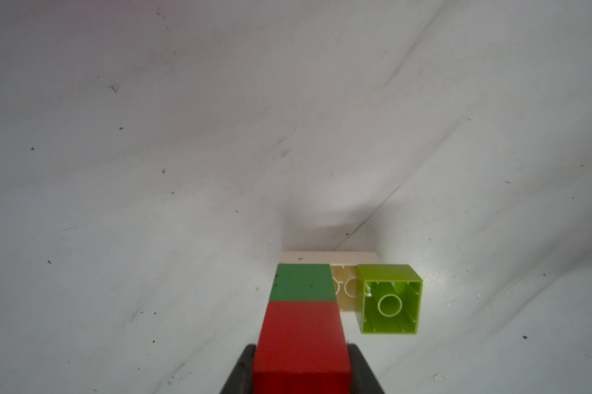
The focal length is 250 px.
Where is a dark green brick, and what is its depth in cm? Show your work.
Location: (303, 282)
Edges: (273, 282), (333, 283)
Size in pixels = sqrt((333 - 273)**2 + (283 - 282)**2) = 60 px
Physical size ~ 2.9 cm
Distance from the camera = focal length * physical size / size in pixels = 250 * 2.9 / 60 = 12.1 cm
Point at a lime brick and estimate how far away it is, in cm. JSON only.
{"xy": [389, 298], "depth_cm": 13.6}
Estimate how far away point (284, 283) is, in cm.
12.1
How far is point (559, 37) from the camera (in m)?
0.137
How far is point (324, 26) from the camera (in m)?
0.139
